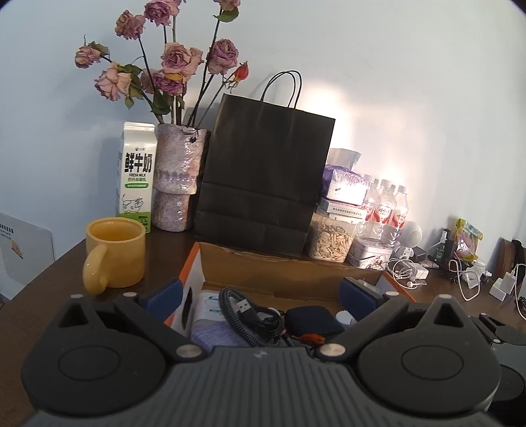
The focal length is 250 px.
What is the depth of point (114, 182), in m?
0.61
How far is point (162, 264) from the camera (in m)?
0.40
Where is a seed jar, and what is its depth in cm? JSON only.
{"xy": [330, 239], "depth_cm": 56.0}
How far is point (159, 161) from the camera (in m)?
0.48
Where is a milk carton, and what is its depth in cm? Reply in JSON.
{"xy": [136, 174], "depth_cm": 44.3}
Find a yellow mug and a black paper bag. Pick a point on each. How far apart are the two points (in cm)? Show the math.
Yellow mug: at (113, 255), depth ≈ 28.3 cm
Black paper bag: at (263, 184), depth ≈ 52.5 cm
Difference across the image ≈ 23.6 cm
Depth difference = 52.5 − 28.3 = 24.2 cm
Total distance = √(difference across the image² + depth difference²) = √(23.6² + 24.2²) = 33.8 cm
